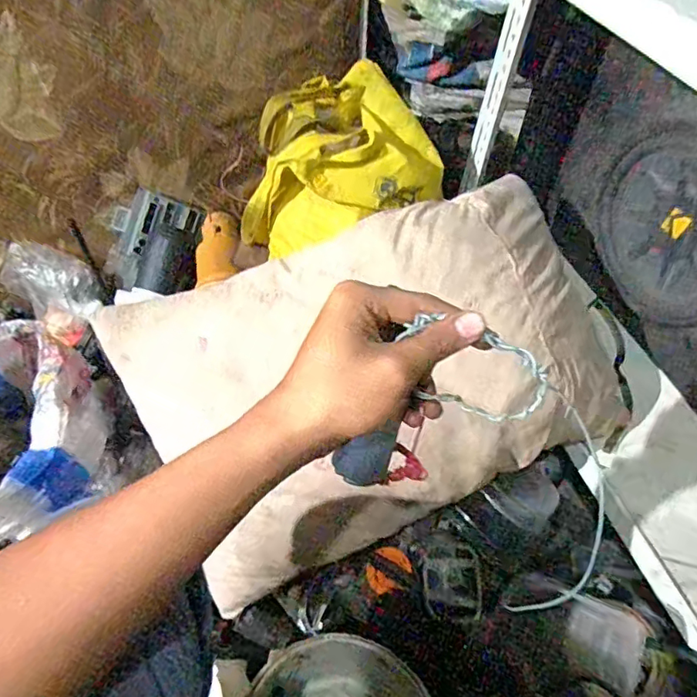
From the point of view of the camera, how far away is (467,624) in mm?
650

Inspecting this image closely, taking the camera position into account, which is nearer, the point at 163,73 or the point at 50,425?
the point at 50,425

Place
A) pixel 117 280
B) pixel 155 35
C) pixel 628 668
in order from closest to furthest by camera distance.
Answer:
1. pixel 628 668
2. pixel 155 35
3. pixel 117 280

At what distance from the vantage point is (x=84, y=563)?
0.28 metres

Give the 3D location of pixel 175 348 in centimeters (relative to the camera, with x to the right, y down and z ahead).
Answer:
(-19.6, 0.0, 60.9)

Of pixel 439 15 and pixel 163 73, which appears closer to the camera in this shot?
pixel 439 15

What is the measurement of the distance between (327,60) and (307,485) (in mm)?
628

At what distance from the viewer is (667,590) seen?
1.920 feet

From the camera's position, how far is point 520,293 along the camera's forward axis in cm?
60.6

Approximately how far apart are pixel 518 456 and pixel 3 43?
2.627 ft

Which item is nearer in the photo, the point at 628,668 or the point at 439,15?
the point at 628,668

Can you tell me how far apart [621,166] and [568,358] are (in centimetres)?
31.6

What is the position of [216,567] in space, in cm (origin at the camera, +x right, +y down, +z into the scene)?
(-14.7, 24.3, 59.8)

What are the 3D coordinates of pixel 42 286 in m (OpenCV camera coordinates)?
(-0.454, -0.092, 0.799)

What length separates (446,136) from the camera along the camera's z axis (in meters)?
0.96

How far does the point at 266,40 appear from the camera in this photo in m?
0.78

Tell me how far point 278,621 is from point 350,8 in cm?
84.5

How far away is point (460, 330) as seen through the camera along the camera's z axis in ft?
0.98

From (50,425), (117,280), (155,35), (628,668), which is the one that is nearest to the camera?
(628,668)

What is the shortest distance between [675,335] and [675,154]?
0.23 m

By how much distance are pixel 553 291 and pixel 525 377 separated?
0.401ft

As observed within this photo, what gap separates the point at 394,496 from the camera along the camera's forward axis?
1.936 feet

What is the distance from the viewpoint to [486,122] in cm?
73.3
